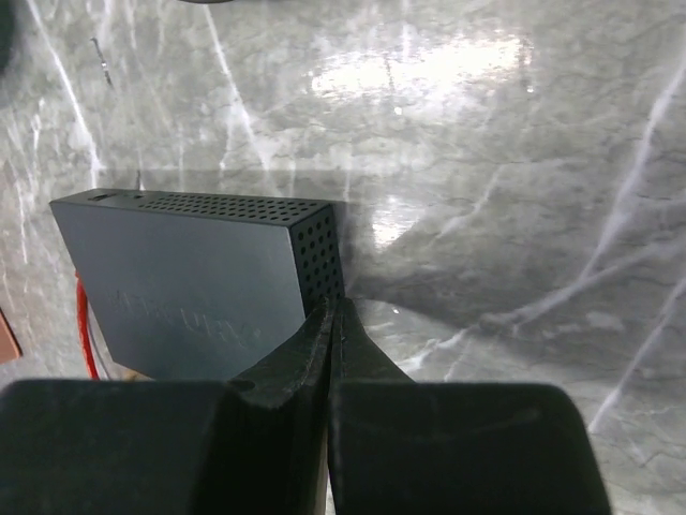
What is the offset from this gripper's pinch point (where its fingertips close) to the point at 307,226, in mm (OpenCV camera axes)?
(-9, -28, -13)

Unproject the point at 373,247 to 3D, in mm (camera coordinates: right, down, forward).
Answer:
(8, -3, 147)

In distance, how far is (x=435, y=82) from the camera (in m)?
0.11

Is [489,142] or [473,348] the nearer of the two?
[489,142]

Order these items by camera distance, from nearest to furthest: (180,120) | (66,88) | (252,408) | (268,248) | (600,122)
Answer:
(252,408) → (600,122) → (268,248) → (180,120) → (66,88)

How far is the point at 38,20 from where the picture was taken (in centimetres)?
19.6

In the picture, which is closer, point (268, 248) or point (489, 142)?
point (489, 142)

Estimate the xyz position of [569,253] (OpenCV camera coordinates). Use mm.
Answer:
(59, 0, 114)

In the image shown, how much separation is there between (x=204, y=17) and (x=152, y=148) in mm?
68

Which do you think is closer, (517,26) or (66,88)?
(517,26)

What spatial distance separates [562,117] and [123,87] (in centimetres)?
17.6

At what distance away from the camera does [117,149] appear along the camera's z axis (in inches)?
8.05

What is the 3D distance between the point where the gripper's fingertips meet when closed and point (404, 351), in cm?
3.3

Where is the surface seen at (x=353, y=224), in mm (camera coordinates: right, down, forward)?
(1, -11, 148)

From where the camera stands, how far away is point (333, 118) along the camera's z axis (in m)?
0.14

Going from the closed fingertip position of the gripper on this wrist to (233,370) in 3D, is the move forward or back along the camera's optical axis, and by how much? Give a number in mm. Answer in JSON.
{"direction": "forward", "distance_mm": 30}

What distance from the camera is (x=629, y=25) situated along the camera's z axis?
89 millimetres

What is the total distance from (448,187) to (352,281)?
54 millimetres

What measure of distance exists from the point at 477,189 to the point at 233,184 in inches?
3.90

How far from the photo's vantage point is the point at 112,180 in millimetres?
217

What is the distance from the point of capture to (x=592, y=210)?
0.11m

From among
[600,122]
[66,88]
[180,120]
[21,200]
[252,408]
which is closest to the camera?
[252,408]

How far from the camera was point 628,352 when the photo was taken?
0.12m

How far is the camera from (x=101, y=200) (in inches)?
7.60

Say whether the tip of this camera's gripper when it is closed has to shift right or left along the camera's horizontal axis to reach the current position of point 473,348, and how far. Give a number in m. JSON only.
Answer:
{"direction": "right", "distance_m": 0.047}

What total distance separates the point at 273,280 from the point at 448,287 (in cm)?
5.8

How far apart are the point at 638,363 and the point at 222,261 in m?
0.13
